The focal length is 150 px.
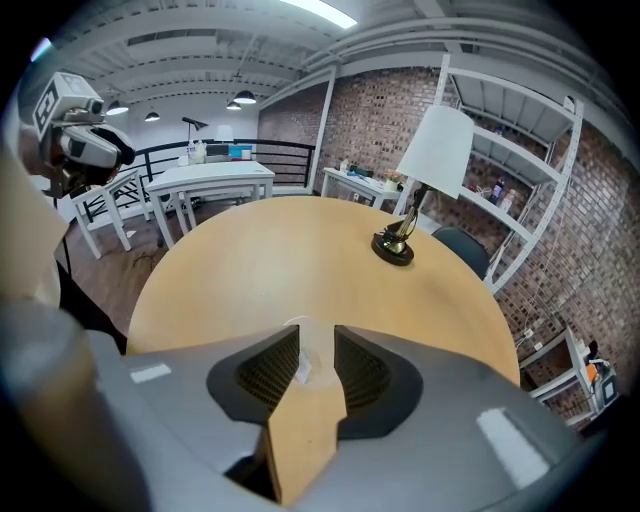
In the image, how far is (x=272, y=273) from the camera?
283 millimetres

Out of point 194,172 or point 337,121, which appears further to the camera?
point 337,121

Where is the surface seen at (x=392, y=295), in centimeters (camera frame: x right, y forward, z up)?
(15.3, 29.2, -8.5)

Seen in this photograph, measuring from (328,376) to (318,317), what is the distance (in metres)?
0.089

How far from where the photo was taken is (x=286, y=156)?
118.58 inches

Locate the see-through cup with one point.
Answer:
(306,344)

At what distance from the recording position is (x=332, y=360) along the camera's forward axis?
0.593 feet

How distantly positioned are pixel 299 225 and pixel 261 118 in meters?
7.636

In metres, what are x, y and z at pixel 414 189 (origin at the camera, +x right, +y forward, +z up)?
(1.126, 1.531, 0.773)

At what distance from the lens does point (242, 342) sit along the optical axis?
70 millimetres

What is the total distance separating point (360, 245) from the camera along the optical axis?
16.52 inches

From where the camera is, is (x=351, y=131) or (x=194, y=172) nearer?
(x=194, y=172)

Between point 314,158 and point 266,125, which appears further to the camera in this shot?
point 266,125

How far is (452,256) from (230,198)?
3.146m

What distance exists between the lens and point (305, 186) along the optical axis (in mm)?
3160

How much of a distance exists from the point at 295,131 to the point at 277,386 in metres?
4.524

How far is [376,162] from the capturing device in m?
1.822

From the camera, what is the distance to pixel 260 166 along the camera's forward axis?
108.9 cm
